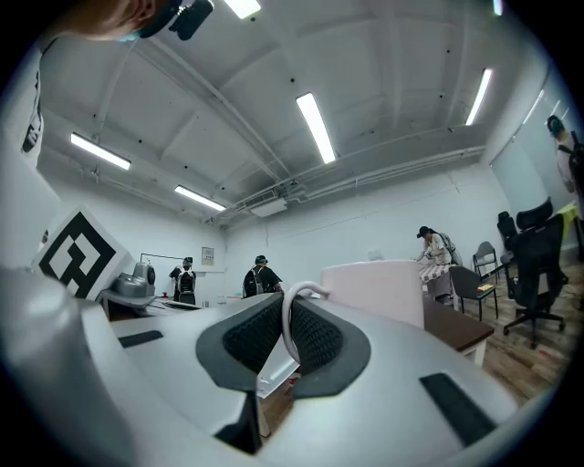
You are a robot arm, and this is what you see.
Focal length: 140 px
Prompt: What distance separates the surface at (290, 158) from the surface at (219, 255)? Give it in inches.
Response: ~144.9 inches

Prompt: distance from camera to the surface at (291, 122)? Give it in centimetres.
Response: ~209.8 centimetres

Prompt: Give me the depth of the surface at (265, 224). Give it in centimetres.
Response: ~395.0 centimetres

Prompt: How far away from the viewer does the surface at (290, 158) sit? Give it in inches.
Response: ~113.8 inches

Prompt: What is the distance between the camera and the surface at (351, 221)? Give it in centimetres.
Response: ~291.8 centimetres

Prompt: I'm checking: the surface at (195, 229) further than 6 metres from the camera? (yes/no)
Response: No

